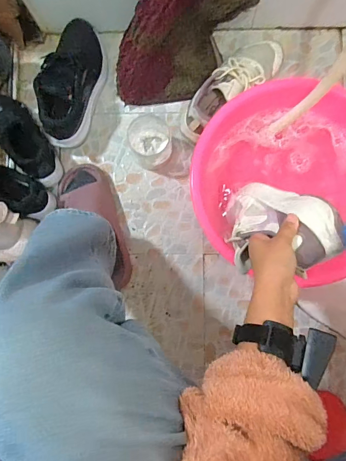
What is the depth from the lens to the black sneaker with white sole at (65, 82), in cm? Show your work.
Edge pixels: (90, 23), (50, 141)
Physical size across the view: about 24.4 cm
Size in the image = sqrt((90 - 50)^2 + (141 - 23)^2) = 125 px
Focal length: about 350 px
Distance from the camera = focal length * physical size / size in the image = 350 * 24.4 / 125 = 68.3 cm
